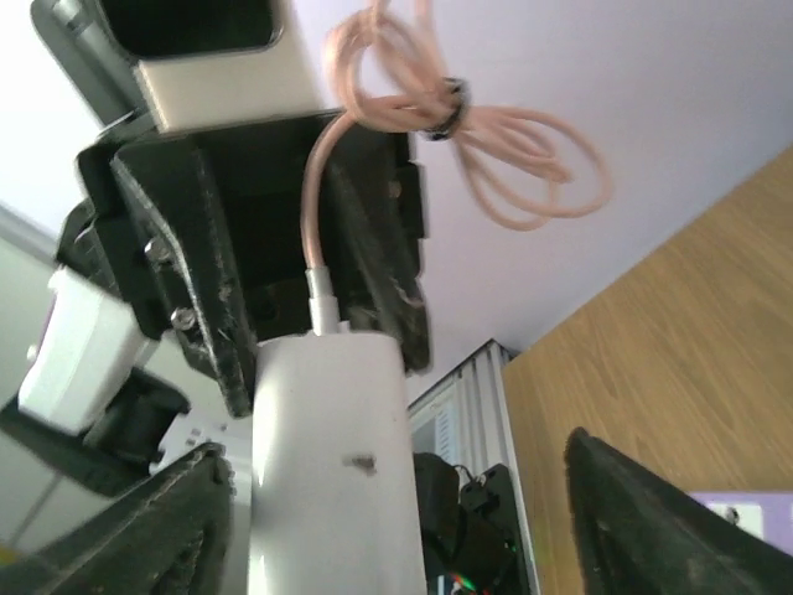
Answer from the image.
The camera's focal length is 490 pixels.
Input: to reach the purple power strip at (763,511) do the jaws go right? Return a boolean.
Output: True
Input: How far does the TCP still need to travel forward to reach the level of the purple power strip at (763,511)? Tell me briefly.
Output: Close to 13.3 cm.
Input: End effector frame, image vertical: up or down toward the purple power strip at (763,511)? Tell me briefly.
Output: That's a move down.
